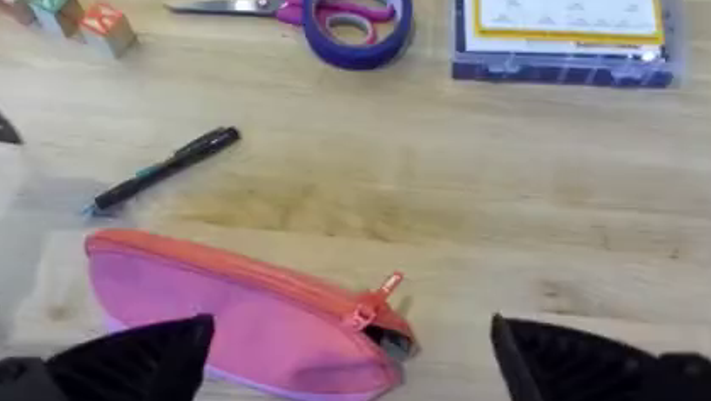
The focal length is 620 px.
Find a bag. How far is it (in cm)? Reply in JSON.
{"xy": [314, 340], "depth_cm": 38.8}
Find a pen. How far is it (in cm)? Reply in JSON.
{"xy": [224, 136], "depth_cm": 51.5}
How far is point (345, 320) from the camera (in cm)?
37.5
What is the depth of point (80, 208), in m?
0.503
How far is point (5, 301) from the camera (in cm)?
47.5
